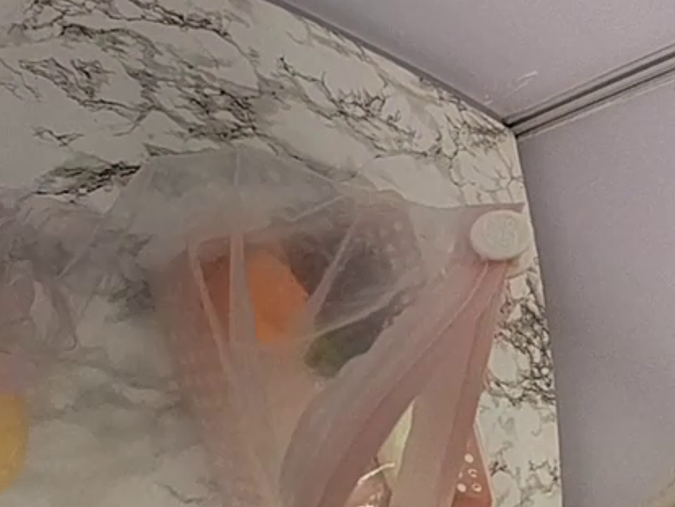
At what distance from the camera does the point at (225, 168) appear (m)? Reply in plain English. Approximately 0.433 m.
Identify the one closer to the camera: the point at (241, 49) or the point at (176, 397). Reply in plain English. Closer: the point at (176, 397)
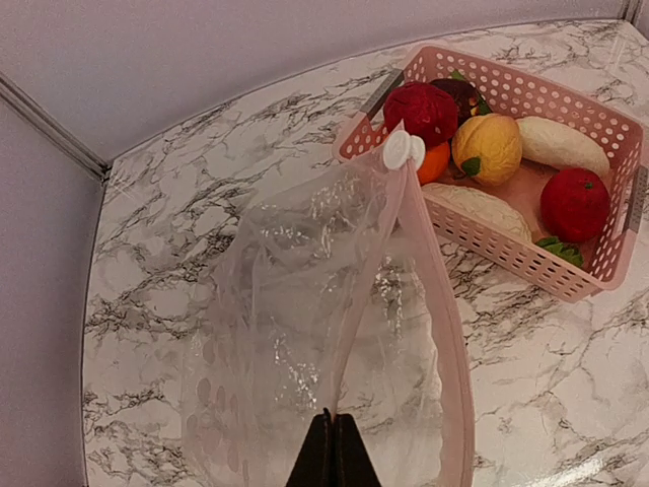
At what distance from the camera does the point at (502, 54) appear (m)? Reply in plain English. Approximately 0.433 m.
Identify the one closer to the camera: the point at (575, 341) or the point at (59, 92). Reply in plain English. Closer: the point at (575, 341)
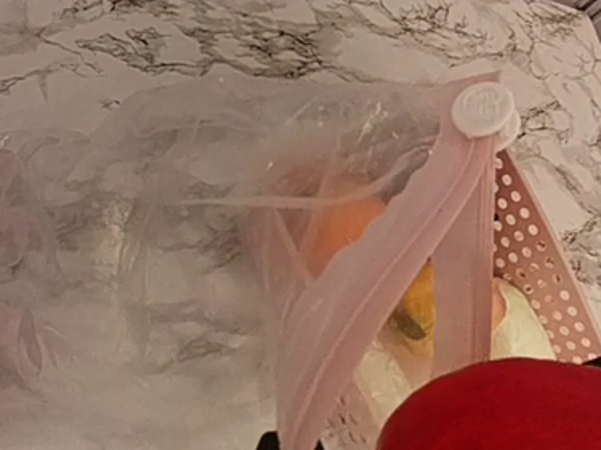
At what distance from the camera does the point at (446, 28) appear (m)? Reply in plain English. Approximately 0.545 m.
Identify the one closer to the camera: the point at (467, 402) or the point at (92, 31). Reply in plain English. Closer: the point at (467, 402)
